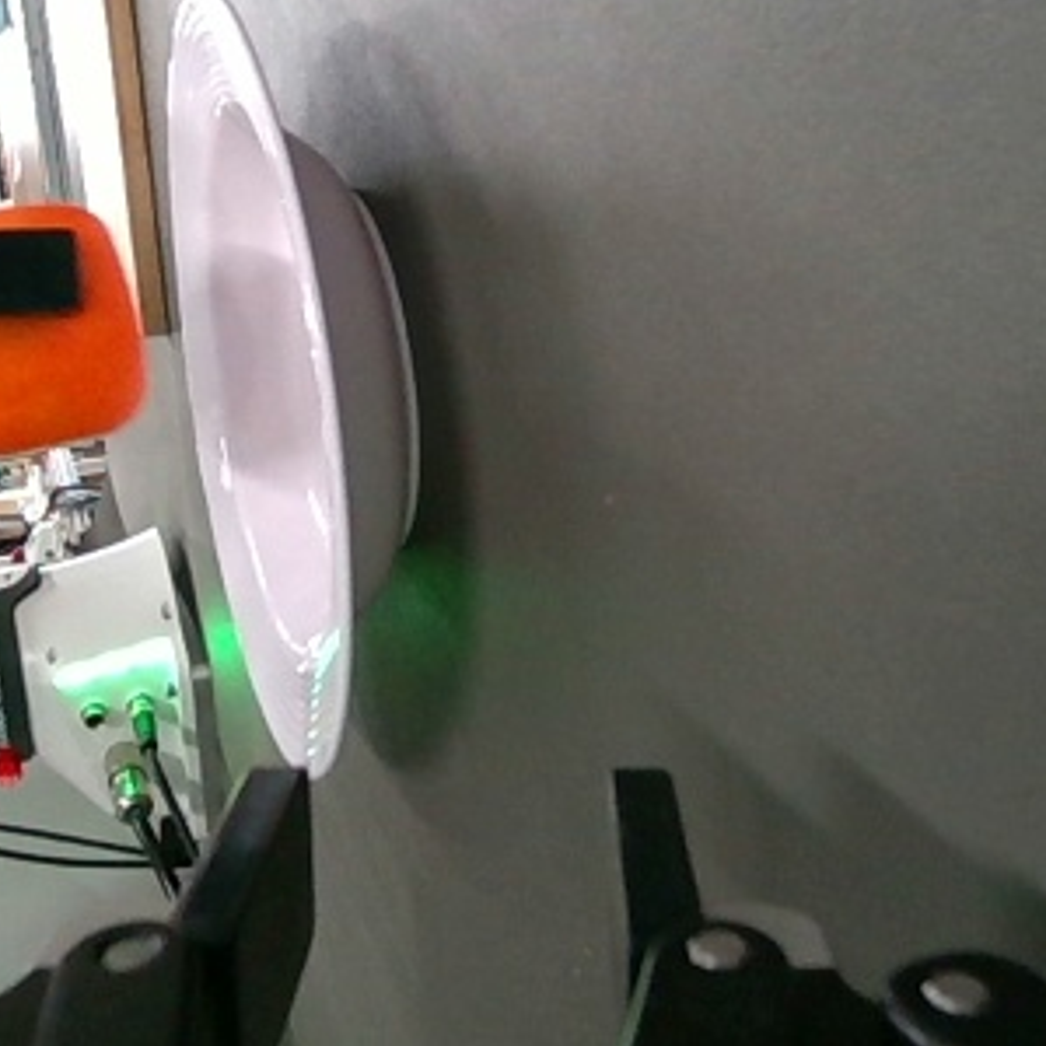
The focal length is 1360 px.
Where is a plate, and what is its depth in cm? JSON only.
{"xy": [285, 418], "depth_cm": 43.9}
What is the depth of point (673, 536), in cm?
22.0
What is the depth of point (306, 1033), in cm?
68.2
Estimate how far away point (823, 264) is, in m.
0.171
